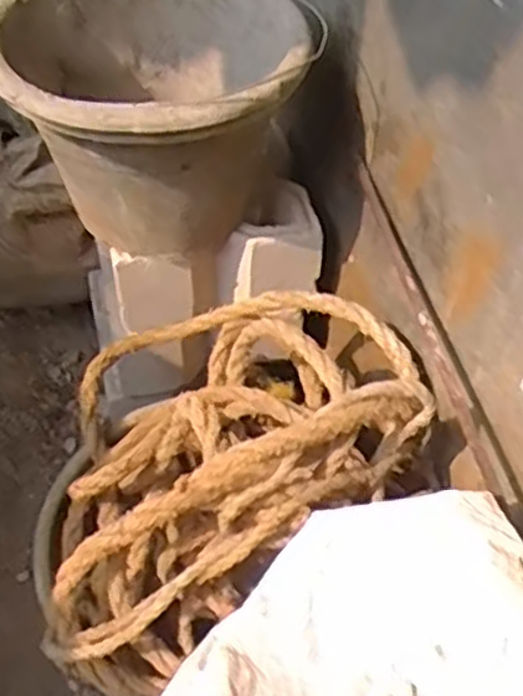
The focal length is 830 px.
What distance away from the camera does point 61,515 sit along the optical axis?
68.7 centimetres

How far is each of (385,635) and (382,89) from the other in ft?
1.407

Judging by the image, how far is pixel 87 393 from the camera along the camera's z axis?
71.7cm

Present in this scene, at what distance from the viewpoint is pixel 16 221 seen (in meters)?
1.006

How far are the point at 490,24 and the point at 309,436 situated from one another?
11.18 inches

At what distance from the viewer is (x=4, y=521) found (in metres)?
0.948

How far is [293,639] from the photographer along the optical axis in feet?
1.517

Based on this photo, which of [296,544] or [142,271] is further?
[142,271]

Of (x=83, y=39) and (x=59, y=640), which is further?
(x=83, y=39)

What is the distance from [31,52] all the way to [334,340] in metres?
0.414

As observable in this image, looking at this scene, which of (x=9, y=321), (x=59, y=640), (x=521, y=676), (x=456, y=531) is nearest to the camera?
(x=521, y=676)

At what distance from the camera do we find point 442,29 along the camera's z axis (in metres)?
0.565

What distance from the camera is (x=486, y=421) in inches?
24.09

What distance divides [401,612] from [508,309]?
0.706ft

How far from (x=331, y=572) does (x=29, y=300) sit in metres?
0.738

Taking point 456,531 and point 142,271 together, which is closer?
point 456,531

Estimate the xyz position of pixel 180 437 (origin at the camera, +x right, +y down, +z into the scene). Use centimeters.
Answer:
(-5.9, 6.5, 61.3)

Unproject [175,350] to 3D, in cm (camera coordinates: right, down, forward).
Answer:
(-8.9, 0.2, 86.6)

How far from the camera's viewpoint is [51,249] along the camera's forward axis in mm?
1033

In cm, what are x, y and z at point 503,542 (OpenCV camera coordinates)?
(14.5, 11.6, 50.0)

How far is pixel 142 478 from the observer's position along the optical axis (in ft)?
2.083

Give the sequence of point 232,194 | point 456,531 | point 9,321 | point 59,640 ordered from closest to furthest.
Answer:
1. point 456,531
2. point 59,640
3. point 232,194
4. point 9,321

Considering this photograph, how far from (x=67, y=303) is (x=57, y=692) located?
504 millimetres
